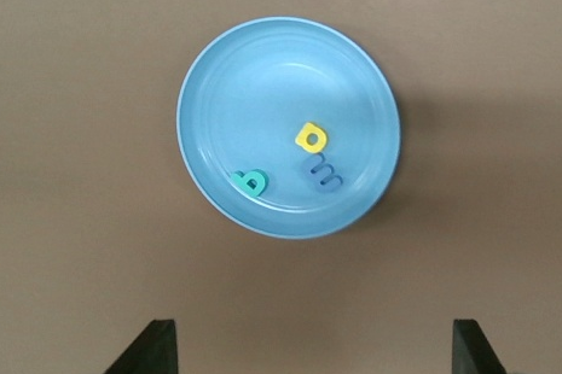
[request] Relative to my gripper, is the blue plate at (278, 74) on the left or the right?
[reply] left
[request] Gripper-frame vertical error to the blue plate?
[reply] up: 0.109 m
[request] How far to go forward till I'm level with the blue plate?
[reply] about 0.260 m
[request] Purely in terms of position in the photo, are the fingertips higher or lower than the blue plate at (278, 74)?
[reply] lower
